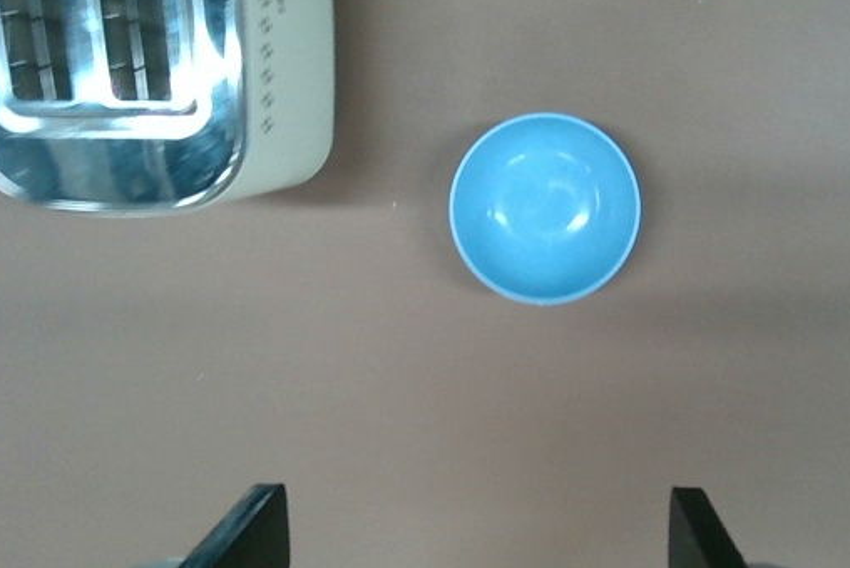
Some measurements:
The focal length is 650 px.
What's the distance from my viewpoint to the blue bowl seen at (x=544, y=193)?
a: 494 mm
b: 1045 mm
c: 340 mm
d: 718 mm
a: 494 mm

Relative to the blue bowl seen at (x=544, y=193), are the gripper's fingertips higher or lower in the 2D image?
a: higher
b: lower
b: lower

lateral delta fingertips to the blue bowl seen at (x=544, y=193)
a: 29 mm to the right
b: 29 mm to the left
a: 29 mm to the right

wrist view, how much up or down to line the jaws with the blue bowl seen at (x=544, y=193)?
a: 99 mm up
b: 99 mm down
a: 99 mm up

